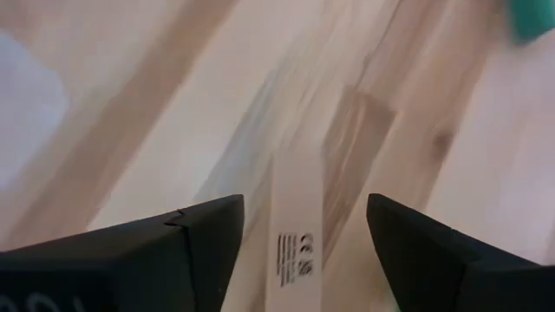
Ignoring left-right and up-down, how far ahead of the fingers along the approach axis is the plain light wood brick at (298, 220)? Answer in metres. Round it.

~0.05 m

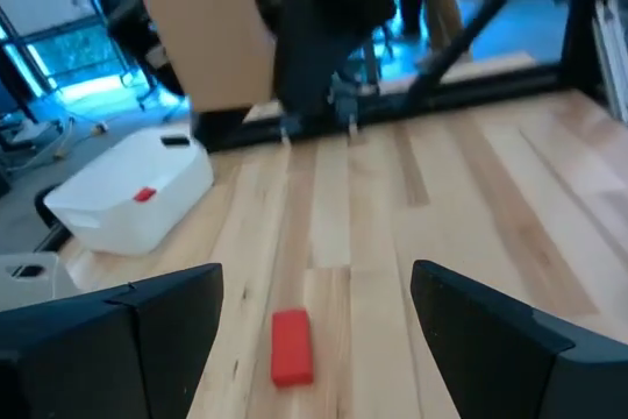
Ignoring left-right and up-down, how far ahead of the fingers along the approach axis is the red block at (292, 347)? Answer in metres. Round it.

~0.14 m

